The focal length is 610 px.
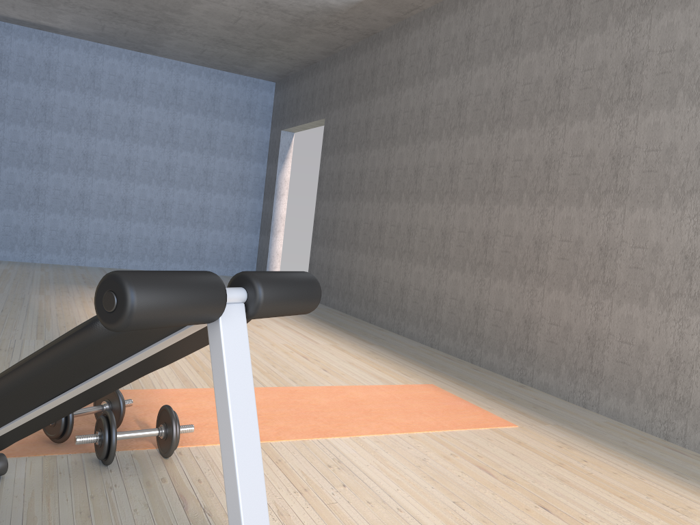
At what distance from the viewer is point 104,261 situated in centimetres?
774

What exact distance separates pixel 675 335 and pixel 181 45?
6243 millimetres

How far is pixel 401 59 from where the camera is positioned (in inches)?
214

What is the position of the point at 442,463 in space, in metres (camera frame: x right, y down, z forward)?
(0.35, 0.76, 2.29)

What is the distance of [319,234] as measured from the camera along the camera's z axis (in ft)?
22.2

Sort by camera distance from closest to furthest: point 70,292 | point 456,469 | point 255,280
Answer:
point 255,280 → point 456,469 → point 70,292

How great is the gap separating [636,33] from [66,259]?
674cm

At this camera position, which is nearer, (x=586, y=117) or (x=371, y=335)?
(x=586, y=117)

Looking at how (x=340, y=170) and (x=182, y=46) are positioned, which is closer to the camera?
(x=340, y=170)

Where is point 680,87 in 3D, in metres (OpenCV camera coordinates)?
(1.63, -0.86, 2.99)

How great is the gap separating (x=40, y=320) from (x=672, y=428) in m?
3.82

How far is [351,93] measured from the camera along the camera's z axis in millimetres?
6319

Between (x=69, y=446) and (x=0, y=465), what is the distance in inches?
12.1

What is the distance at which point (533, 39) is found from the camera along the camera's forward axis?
3.95 meters

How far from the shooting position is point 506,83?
415cm

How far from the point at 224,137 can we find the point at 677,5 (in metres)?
6.22

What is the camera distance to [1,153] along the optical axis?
7121mm

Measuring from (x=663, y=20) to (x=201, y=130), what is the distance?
6.19 meters

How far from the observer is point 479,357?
4.18 meters

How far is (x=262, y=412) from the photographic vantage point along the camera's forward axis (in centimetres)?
264

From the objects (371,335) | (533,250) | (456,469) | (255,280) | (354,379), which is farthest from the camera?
(371,335)

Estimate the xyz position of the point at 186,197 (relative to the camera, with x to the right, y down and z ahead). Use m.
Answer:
(-2.19, -0.87, 8.12)

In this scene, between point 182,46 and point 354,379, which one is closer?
point 354,379
